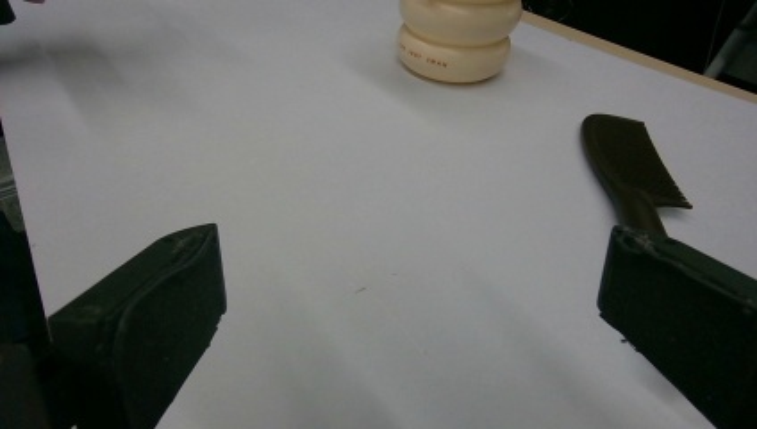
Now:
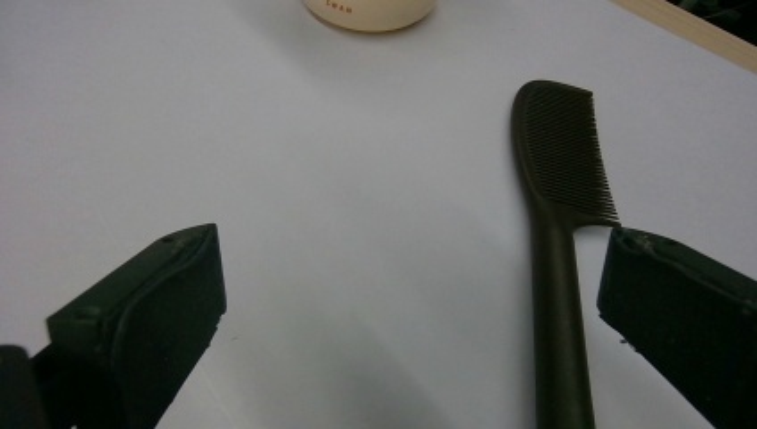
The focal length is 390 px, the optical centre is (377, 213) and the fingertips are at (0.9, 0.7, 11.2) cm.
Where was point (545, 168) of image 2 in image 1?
[619, 168]
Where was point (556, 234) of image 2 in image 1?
[641, 208]
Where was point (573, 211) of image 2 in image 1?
[651, 195]
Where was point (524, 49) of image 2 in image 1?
[580, 95]
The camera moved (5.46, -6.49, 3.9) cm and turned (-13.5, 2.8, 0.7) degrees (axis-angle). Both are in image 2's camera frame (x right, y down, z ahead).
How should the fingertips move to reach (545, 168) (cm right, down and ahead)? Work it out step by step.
Match in image 1: (619, 168)
Lens distortion: small
Without the rotation = (619, 168) rotated by (13.5, -2.8, -0.7) degrees = (605, 70)
Shift in y = 70 - 168 = -98 px
Pixels from centre = 70 - 213 = -143 px
Depth = (focal length · move down - pixels from centre · move ahead) / shift = (390 · (-6.49) - (-143) · 3.9) / (-98) = (-2531.1 - (-557.7)) / (-98) = -1973.4 / (-98) = 20.1 cm
Right of the camera = (x - centre x) · depth / focal length = (545 - 377) · 20.1 / 390 = 8.7 cm
Down from the camera = (y - centre y) · depth / focal length = (168 - 213) · 20.1 / 390 = -2.3 cm
From the fingertips = (right, down, depth) - fingertips = (8.7, -2.3, 20.1) - (0.9, 0.7, 11.2) = (7.8, -3.0, 8.9) cm
Between the fingers? no
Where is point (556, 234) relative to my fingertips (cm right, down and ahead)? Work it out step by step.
Match in image 1: (641, 208)
Lens distortion: small
Without the rotation = (641, 208) rotated by (13.5, -2.8, -0.7) degrees = (621, 113)
Shift in y = 113 - 234 = -121 px
Pixels from centre = 113 - 213 = -100 px
Depth = (focal length · move down - pixels from centre · move ahead) / shift = (390 · (-6.49) - (-100) · 3.9) / (-121) = (-2531.1 - (-390)) / (-121) = -2141.1 / (-121) = 17.7 cm
Right of the camera = (x - centre x) · depth / focal length = (556 - 377) · 17.7 / 390 = 8.1 cm
Down from the camera = (y - centre y) · depth / focal length = (234 - 213) · 17.7 / 390 = 1.0 cm
From the fingertips = (right, down, depth) - fingertips = (8.1, 1.0, 17.7) - (0.9, 0.7, 11.2) = (7.2, 0.3, 6.5) cm
Between the fingers? no
